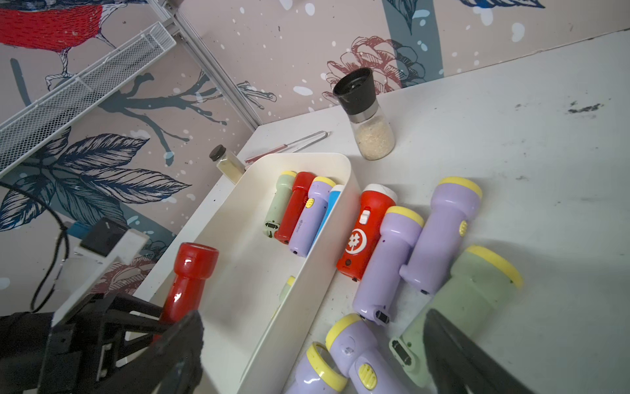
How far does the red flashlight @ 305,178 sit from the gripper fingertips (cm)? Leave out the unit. 30.8
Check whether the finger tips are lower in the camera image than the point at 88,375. no
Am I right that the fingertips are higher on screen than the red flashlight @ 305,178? no
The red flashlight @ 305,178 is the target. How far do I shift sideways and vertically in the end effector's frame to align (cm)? left 1.7, then down 6.3
